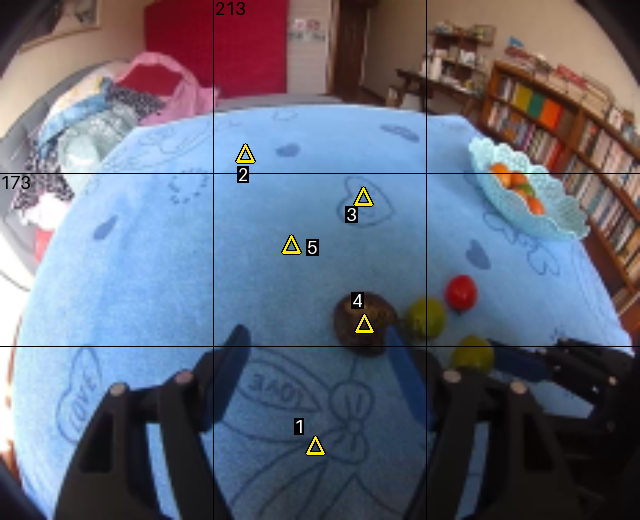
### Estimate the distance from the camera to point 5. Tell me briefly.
Estimated at 19.4 cm.

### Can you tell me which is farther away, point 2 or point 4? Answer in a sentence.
It would be point 2.

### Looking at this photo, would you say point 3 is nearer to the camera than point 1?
No

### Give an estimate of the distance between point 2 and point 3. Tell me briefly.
Close to 15.8 cm.

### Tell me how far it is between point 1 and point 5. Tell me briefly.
~14.5 cm

